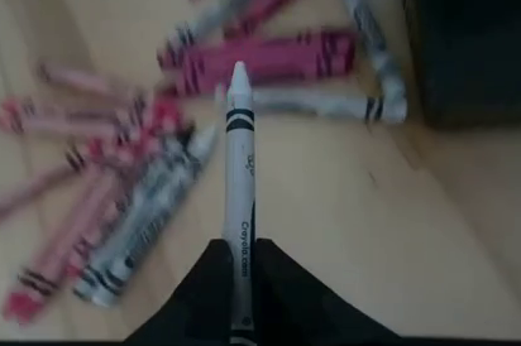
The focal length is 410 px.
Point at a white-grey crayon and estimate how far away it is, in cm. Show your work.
Location: (163, 205)
Edge pixels: (97, 303), (214, 127)
Size in pixels = √((214 − 97)² + (303 − 127)²) = 211 px
True size ≈ 9.4 cm
Distance = focal length × true size ÷ size in pixels = 410 × 9.4 ÷ 211 = 18.3 cm
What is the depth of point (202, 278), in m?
0.08
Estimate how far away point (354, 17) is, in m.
0.19
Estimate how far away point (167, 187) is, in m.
0.18
